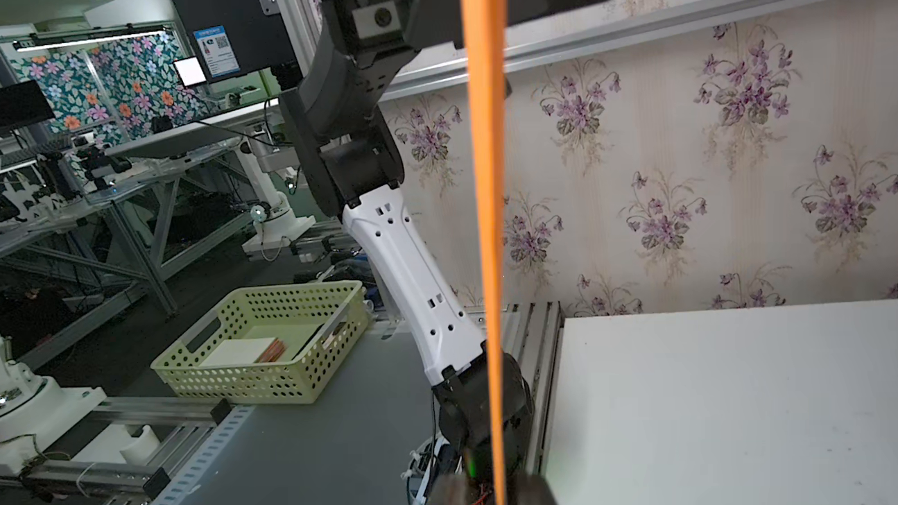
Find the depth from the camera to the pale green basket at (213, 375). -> 738 mm.
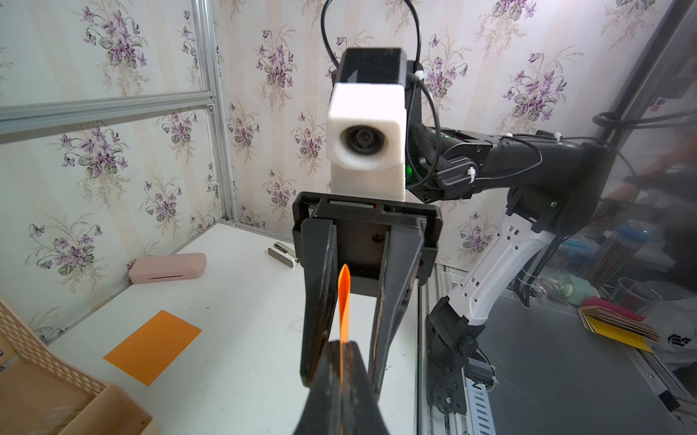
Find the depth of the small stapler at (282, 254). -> 735 mm.
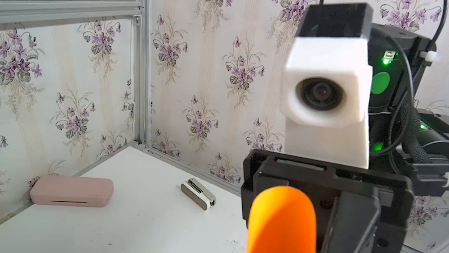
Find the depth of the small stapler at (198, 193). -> 716 mm.
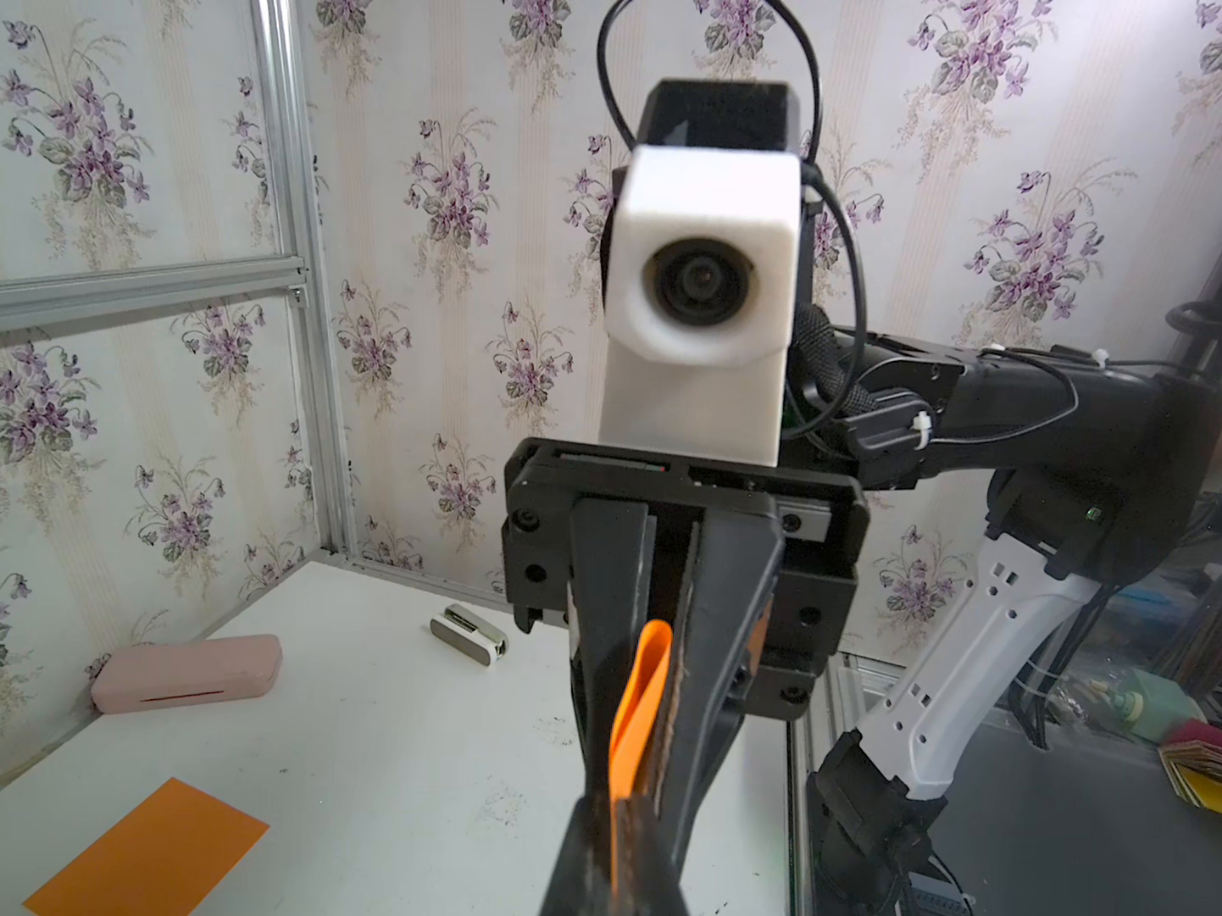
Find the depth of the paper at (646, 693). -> 101 mm.
